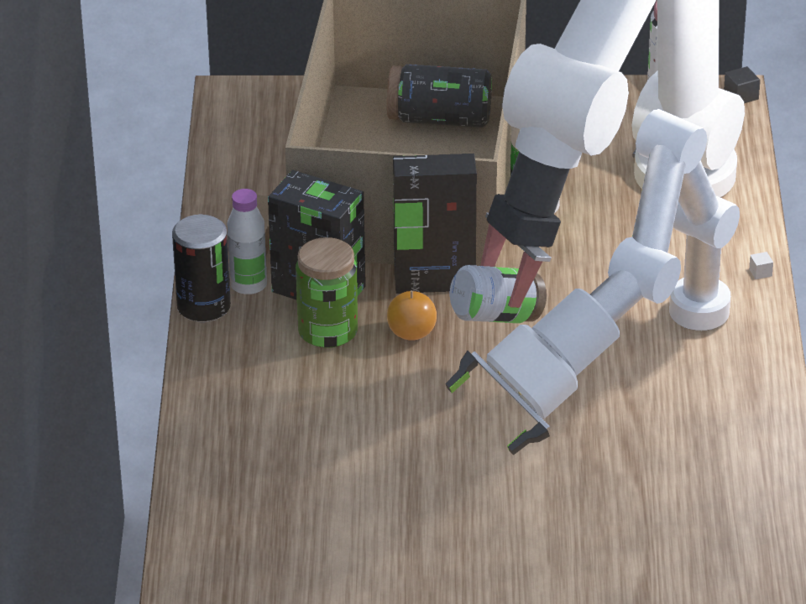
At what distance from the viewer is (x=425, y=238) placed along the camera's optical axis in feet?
12.465

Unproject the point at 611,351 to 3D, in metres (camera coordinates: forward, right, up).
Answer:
(3.761, 0.252, -0.060)

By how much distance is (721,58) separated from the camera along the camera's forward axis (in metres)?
4.612

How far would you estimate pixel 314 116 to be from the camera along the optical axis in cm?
401.3

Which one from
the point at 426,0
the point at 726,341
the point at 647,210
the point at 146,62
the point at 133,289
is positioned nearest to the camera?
the point at 647,210

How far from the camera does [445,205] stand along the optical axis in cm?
377.0

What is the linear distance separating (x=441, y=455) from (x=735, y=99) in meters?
0.664

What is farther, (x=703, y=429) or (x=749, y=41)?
(x=749, y=41)

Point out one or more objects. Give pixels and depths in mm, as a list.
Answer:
- jar (494, 295): 3628 mm
- block (742, 84): 4140 mm

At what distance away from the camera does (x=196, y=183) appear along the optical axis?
4033 mm

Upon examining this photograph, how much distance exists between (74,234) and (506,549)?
89.1 centimetres

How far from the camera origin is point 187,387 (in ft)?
12.189

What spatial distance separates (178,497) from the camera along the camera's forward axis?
3563 mm

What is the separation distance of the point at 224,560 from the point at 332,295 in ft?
1.293

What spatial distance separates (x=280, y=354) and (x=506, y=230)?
34.1 cm

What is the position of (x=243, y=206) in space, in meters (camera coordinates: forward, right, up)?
(3.778, -0.194, 0.116)

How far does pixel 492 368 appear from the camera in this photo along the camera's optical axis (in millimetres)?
3472

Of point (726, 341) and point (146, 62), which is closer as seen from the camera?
point (726, 341)
